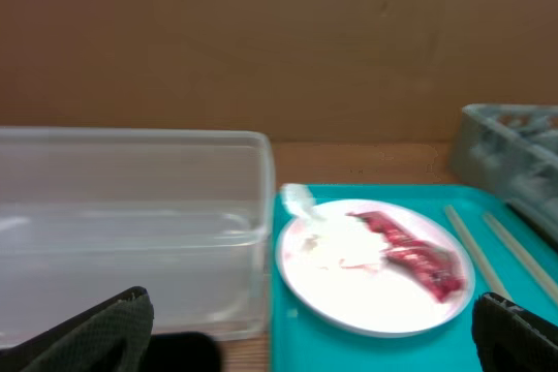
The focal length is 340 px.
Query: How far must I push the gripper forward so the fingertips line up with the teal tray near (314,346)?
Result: 0.11 m
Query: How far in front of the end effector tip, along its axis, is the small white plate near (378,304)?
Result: 0.15 m
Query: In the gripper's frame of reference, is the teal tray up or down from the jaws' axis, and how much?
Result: 0.16 m down
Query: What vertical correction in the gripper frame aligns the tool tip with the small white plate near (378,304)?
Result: 0.15 m down
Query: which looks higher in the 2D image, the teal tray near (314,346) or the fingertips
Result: The fingertips
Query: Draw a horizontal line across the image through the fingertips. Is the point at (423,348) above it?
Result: No
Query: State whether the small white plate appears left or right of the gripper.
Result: Right
